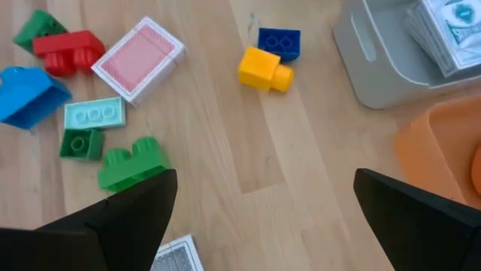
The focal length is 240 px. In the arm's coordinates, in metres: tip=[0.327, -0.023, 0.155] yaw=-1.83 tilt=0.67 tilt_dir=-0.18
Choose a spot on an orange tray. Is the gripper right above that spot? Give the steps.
Orange tray: at (434, 150)
Where the gripper would land: (259, 198)
Offset right in the picture ≈ 0.146 m
Offset up in the picture ≈ 0.036 m
Picture right, in the arm's axes = (cos(yaw), sin(yaw)) = (cos(-1.83), sin(-1.83)) = (-0.256, -0.967)
Picture up, in the arm's axes = (-sin(yaw), cos(yaw)) = (0.967, -0.256)
Move = offset right * picture right + offset up * picture up = 0.146 * (-0.256, -0.967) + 0.036 * (0.967, -0.256) = (-0.003, -0.150) m
Target = tip + move = (0.327, -0.023) + (-0.003, -0.150) = (0.324, -0.173) m
Length of the move = sqrt((-0.003)^2 + (-0.150)^2) = 0.150 m
Lined up (within 0.02 m)? 0.150 >= 0.02, so no
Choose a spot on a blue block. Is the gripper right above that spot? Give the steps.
Blue block: at (34, 93)
Where the gripper would land: (259, 198)
Offset right in the picture ≈ -0.236 m
Offset up in the picture ≈ 0.103 m
Picture right, in the arm's axes = (cos(yaw), sin(yaw)) = (cos(-1.83), sin(-1.83)) = (-0.256, -0.967)
Picture up, in the arm's axes = (-sin(yaw), cos(yaw)) = (0.967, -0.256)
Move = offset right * picture right + offset up * picture up = -0.236 * (-0.256, -0.967) + 0.103 * (0.967, -0.256) = (0.160, 0.202) m
Target = tip + move = (0.327, -0.023) + (0.160, 0.202) = (0.487, 0.179) m
Length of the move = sqrt(0.160^2 + 0.202^2) = 0.258 m
Lined up (within 0.02 m)? 0.258 >= 0.02, so no
